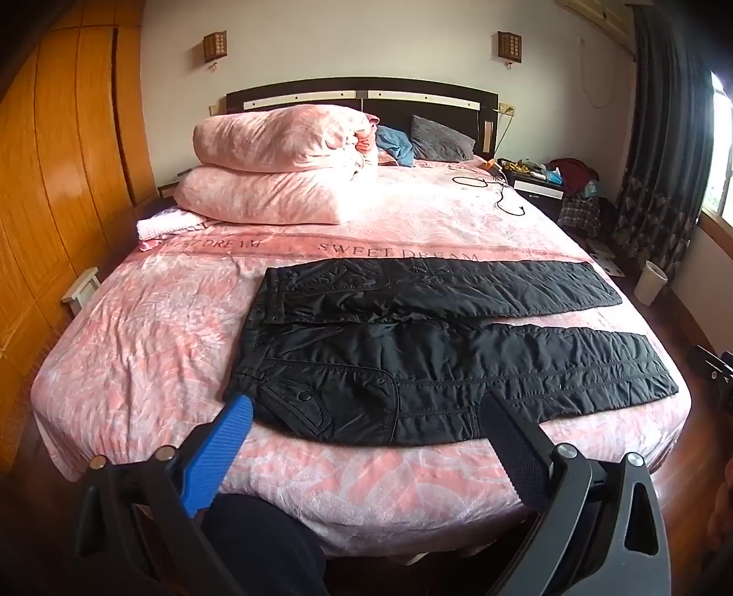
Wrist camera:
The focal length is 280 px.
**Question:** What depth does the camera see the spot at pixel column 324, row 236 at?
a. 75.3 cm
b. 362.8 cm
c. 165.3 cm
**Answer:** a. 75.3 cm

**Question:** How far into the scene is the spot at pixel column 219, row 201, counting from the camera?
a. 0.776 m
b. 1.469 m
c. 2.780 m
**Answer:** a. 0.776 m

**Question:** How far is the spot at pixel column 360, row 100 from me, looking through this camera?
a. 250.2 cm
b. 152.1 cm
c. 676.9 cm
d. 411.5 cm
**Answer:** b. 152.1 cm

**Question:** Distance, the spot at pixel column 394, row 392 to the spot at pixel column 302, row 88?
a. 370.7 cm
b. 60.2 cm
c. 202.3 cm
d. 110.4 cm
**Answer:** c. 202.3 cm

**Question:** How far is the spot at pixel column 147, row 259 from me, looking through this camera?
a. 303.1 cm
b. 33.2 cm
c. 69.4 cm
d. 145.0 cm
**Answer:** c. 69.4 cm

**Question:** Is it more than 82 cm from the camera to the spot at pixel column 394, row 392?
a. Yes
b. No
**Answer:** b. No

